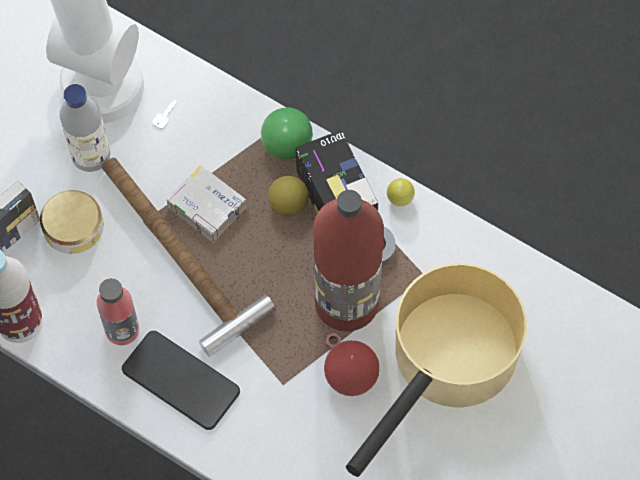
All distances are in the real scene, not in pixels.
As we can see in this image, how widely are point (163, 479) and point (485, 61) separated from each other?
1066 millimetres

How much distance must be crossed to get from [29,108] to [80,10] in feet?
0.976

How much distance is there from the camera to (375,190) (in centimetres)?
242.5

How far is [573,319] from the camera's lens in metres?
2.341

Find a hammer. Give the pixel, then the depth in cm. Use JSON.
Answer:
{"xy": [191, 267], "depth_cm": 234.7}

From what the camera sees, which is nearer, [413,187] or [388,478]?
[388,478]

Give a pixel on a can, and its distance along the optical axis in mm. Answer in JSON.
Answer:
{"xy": [71, 221], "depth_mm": 2368}

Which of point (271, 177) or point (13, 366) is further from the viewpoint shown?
point (13, 366)

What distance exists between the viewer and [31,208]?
2.361 meters

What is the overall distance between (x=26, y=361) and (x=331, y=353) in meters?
0.414

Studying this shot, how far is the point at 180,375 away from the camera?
2301 millimetres

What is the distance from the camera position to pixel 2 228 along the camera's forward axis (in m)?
2.334

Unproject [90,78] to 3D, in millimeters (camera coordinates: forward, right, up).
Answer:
(2404, -320, 225)

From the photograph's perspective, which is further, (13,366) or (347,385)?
(13,366)

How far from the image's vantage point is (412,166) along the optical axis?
337.5 cm

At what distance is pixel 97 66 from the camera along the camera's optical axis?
234.5 centimetres

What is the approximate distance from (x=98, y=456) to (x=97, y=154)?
894 millimetres

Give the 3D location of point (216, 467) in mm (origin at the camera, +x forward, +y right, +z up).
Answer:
(2256, -135, -297)

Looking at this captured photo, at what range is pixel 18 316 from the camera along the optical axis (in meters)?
2.254
